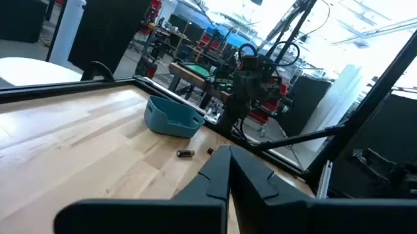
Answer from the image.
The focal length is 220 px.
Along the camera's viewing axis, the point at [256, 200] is 0.2 ft out.
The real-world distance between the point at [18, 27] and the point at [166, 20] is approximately 9.8 ft.
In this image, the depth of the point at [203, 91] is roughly 6.0 ft.
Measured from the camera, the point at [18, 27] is 9.2 ft away.
